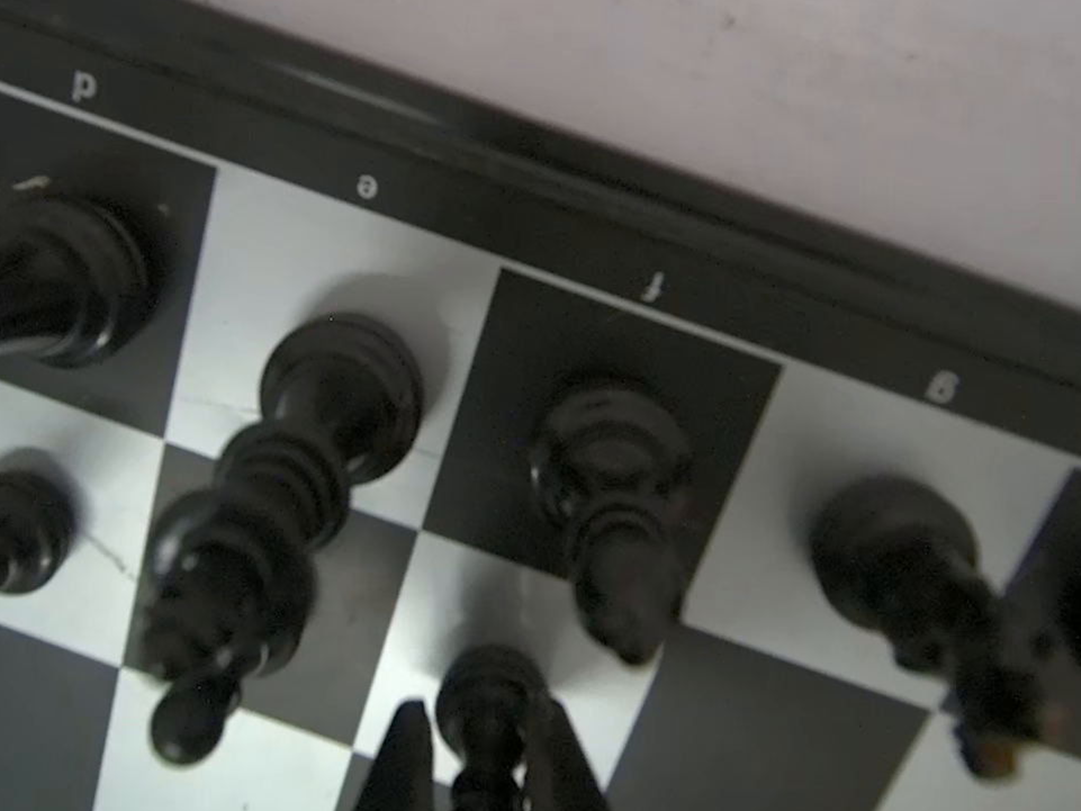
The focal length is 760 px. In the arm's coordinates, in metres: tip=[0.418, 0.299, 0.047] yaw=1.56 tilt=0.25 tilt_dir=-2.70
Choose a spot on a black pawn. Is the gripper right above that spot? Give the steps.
Black pawn: at (480, 795)
Where the gripper would land: (463, 742)
Error right in the picture: about 0.003 m
Error up in the picture: about 0.000 m
Picture right, in the arm's axes = (cos(yaw), sin(yaw)) = (cos(1.56), sin(1.56)) = (0.011, 1.000)
Picture up, in the arm's axes = (-sin(yaw), cos(yaw)) = (-1.000, 0.011)
Move = error right * picture right + error up * picture up = 0.003 * (0.011, 1.000) + 0.000 * (-1.000, 0.011) = (0.000, 0.003) m
New position = tip + move = (0.418, 0.299) + (0.000, 0.003) = (0.418, 0.302) m
Length of the move = sqrt(0.000^2 + 0.003^2) = 0.003 m
Lined up (within 0.02 m)? 0.003 < 0.02, so yes
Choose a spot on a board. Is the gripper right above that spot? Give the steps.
Board: at (587, 180)
Where the gripper would land: (463, 742)
Error right in the picture: about 0.014 m
Error up in the picture: about 0.064 m
Picture right, in the arm's axes = (cos(yaw), sin(yaw)) = (cos(1.56), sin(1.56)) = (0.011, 1.000)
Picture up, in the arm's axes = (-sin(yaw), cos(yaw)) = (-1.000, 0.011)
Move = error right * picture right + error up * picture up = 0.014 * (0.011, 1.000) + 0.064 * (-1.000, 0.011) = (-0.064, 0.015) m
New position = tip + move = (0.418, 0.299) + (-0.064, 0.015) = (0.354, 0.314) m
Length of the move = sqrt((-0.064)^2 + 0.015^2) = 0.066 m
Lined up (within 0.02 m)? 0.066 >= 0.02, so no
